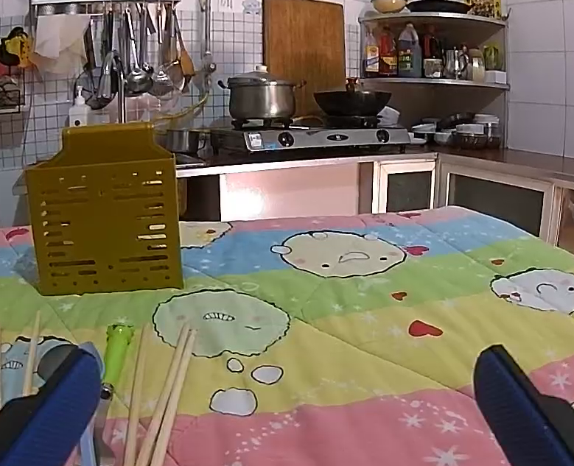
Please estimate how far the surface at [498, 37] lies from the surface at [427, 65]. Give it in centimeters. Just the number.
41.3
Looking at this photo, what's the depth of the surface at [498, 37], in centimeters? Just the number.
193.0
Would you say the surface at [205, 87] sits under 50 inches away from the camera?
no
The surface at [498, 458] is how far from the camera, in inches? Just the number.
7.7
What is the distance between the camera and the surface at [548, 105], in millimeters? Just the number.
1789
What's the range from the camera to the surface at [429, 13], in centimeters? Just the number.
187.4
